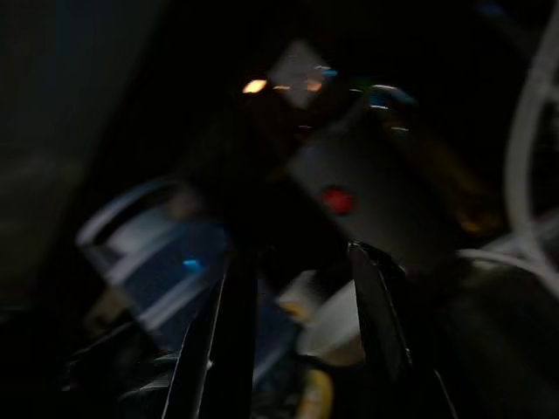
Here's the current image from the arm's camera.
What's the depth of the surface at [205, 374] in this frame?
Seen from the camera, the surface at [205, 374] lies at a depth of 6.3 cm.
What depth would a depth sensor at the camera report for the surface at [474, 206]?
The surface at [474, 206] appears at a camera distance of 47.4 cm.
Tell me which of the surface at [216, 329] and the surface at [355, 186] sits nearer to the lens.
The surface at [216, 329] and the surface at [355, 186] differ in depth, and the closer of them is the surface at [216, 329].
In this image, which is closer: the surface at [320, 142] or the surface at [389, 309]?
Between the surface at [389, 309] and the surface at [320, 142], the nearer to the camera turns out to be the surface at [389, 309].
